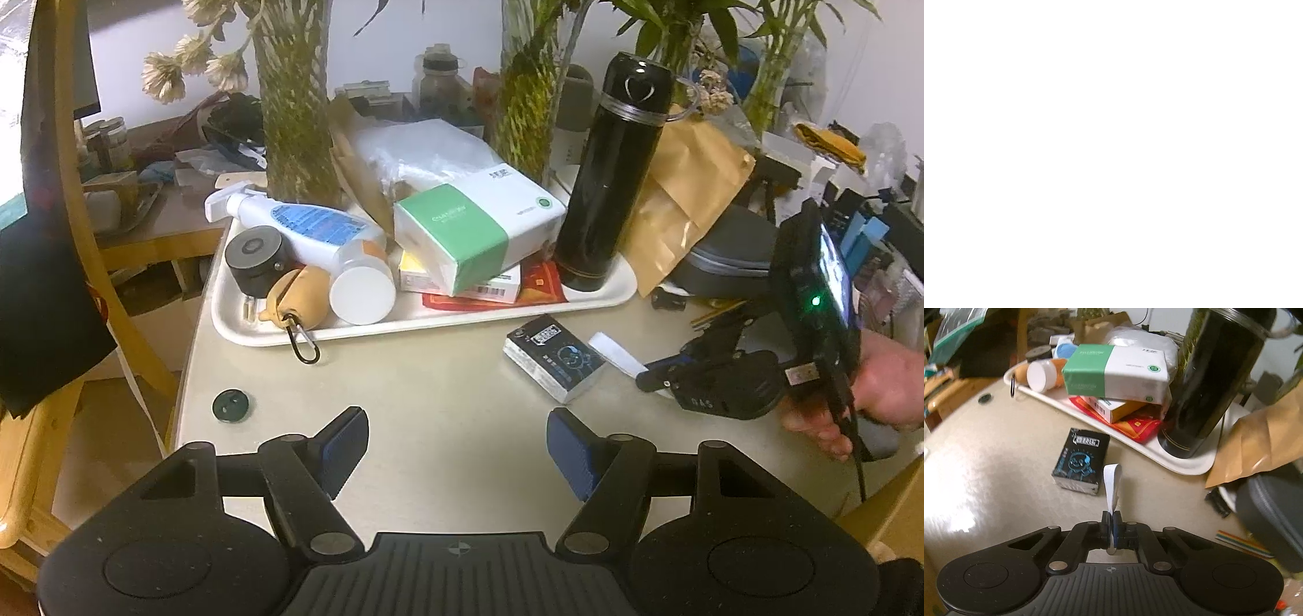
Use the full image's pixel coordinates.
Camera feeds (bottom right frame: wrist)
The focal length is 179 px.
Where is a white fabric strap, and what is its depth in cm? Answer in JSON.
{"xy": [1112, 484], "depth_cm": 14.3}
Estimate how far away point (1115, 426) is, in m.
0.244
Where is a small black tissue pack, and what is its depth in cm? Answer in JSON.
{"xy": [1081, 463], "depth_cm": 18.7}
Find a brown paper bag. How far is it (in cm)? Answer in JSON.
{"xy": [1260, 440], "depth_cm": 15.9}
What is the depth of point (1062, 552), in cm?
6.5
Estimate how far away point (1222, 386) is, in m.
0.138
